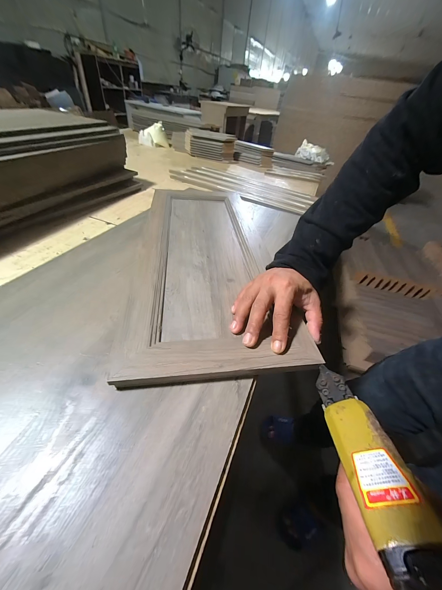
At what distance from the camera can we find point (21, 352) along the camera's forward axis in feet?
0.78

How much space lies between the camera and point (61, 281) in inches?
12.60

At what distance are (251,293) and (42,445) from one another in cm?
25.3

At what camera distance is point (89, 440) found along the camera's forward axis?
187 mm

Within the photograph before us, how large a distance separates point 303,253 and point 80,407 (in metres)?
0.32

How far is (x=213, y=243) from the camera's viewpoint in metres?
0.42

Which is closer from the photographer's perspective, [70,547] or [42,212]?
[70,547]

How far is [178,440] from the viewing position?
0.625 feet

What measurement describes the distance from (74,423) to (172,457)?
0.319 ft

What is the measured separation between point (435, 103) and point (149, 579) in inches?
18.20

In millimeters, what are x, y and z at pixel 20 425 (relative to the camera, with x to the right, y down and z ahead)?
(-179, 116, 190)

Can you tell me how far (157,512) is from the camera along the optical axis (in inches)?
6.19

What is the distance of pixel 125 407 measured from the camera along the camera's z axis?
0.686 feet

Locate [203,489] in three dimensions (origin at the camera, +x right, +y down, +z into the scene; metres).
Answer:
(-0.014, 0.156, 0.171)

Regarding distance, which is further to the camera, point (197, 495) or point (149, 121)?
point (149, 121)

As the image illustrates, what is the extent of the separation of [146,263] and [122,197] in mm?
333

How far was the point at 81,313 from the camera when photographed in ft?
0.92

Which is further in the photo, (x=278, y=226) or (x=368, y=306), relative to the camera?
(x=368, y=306)

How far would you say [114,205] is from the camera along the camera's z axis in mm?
535

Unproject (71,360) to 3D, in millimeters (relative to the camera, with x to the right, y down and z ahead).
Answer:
(-165, 73, 236)

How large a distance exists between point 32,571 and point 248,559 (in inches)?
32.07

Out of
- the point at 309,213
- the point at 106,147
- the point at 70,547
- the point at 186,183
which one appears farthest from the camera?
the point at 186,183

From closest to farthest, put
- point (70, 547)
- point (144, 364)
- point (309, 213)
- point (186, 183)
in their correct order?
point (70, 547) → point (144, 364) → point (309, 213) → point (186, 183)
